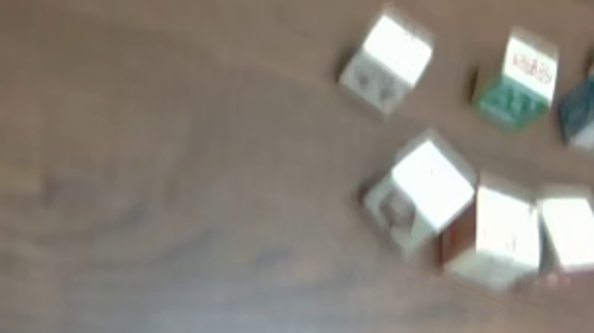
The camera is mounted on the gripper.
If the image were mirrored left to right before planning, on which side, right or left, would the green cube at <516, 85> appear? left
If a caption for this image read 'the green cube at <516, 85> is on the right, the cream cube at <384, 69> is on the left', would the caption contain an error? no
